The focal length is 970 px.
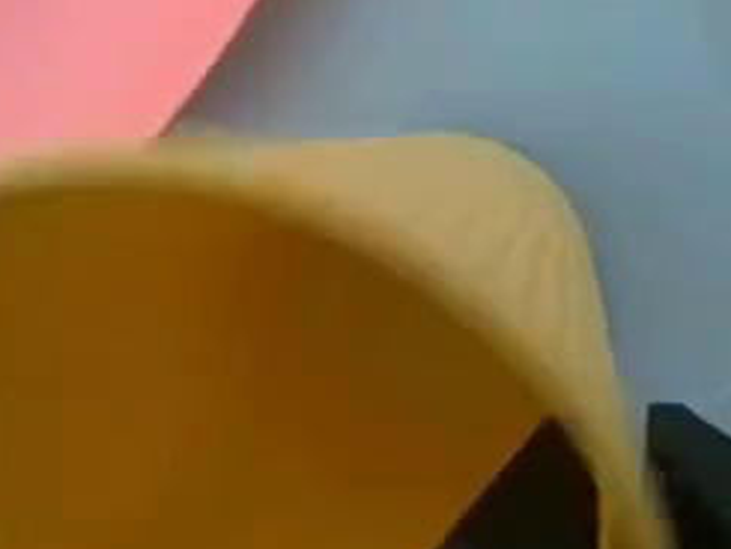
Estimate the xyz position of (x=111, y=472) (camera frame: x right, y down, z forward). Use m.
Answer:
(-0.030, 0.024, 0.125)

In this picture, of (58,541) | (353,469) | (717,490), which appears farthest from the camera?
(353,469)

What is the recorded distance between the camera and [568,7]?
0.567 feet

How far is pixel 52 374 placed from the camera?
0.119 metres

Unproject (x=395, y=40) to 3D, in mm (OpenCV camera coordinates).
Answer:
(6, -43, 182)

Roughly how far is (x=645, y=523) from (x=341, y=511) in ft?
0.223

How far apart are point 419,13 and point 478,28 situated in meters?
0.011

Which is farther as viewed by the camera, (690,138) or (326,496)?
(690,138)

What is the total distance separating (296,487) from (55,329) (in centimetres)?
4.0

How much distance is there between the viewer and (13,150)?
190 millimetres

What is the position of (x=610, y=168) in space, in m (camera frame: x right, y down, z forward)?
(0.045, -0.019, 0.173)

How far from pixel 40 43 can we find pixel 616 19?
10.7cm

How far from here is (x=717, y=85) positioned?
16.6cm

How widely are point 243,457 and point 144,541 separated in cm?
1.8

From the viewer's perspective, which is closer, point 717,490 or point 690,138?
point 717,490

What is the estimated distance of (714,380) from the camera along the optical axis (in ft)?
0.565

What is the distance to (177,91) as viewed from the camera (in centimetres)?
18.1

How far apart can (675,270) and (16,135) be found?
0.125 meters

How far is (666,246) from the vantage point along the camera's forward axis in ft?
0.565

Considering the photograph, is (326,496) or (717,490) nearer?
(717,490)

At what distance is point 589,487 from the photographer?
81mm

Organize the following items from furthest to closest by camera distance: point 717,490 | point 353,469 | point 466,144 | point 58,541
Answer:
point 466,144 > point 353,469 > point 58,541 > point 717,490

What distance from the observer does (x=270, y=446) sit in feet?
0.460
